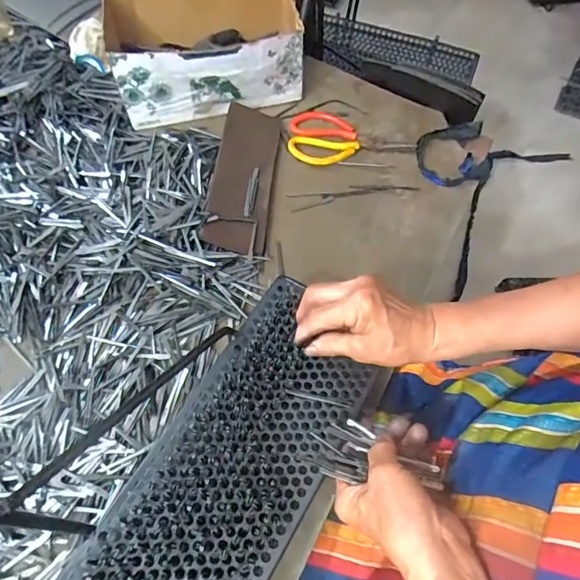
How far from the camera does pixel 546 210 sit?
1.35 metres

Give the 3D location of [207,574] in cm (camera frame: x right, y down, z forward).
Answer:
(-6.7, 23.1, 33.8)

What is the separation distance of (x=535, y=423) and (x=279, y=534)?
0.744ft

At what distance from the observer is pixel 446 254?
57.7 centimetres

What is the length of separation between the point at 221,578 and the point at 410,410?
0.26 meters

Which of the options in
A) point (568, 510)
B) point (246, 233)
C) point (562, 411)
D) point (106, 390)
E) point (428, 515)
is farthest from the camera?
point (246, 233)

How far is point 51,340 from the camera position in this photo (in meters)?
0.51

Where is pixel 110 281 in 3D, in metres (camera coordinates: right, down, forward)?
(-0.226, -0.009, 0.545)

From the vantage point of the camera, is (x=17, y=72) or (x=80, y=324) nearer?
(x=80, y=324)

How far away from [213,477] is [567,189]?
4.672 ft

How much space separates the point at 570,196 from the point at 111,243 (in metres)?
1.35

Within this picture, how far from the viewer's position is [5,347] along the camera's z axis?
0.50 m

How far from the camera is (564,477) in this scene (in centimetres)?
27.9

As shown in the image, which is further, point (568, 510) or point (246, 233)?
point (246, 233)

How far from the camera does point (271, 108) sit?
0.72m

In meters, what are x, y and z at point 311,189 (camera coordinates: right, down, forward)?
(0.029, -0.143, 0.646)

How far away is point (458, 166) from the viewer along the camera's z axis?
0.66 meters

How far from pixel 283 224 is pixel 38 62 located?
0.51 metres

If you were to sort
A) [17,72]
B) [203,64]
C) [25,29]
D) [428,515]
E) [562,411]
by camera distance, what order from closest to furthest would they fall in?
[428,515] → [562,411] → [203,64] → [17,72] → [25,29]

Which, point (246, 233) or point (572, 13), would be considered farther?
point (572, 13)

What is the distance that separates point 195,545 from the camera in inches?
13.72

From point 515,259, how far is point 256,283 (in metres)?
0.94

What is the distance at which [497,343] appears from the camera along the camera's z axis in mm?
375
